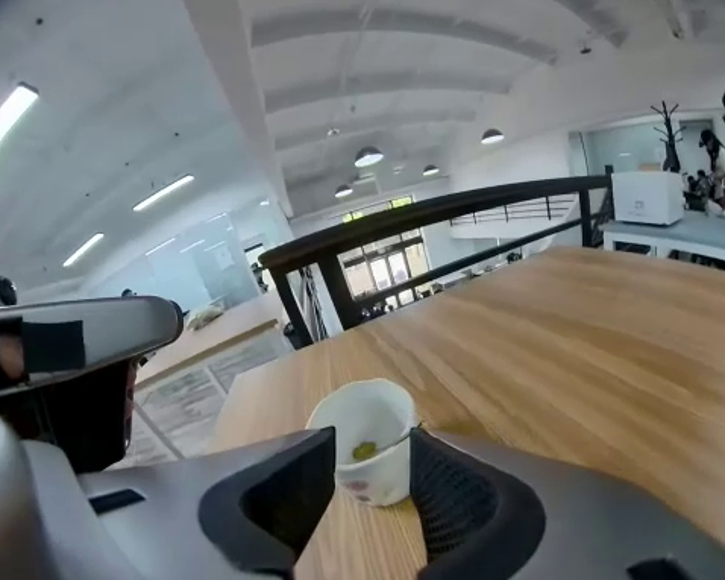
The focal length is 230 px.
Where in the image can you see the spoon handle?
(414, 430)

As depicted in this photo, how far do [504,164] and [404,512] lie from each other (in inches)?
255.49

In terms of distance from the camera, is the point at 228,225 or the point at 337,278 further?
the point at 228,225

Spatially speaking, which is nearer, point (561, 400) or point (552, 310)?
point (561, 400)

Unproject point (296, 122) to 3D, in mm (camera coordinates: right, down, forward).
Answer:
(-1238, -3151, 3828)

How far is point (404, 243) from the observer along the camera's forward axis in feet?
22.70

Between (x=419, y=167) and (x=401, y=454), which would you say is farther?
(x=419, y=167)

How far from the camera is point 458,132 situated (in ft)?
17.76

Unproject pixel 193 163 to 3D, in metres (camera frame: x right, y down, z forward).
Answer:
(-3.183, -2.476, 3.627)

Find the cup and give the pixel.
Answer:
(372, 450)

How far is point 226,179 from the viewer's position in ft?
13.27

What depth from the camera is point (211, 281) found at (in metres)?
4.48

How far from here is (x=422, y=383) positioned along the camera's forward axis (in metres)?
0.30

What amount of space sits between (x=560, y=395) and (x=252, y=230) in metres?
5.47

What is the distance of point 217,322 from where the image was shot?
4.390 feet

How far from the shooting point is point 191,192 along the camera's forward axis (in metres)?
3.89

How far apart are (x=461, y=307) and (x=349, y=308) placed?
1.088ft

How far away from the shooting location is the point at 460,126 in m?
5.25

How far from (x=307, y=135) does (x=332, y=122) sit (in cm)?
60.6
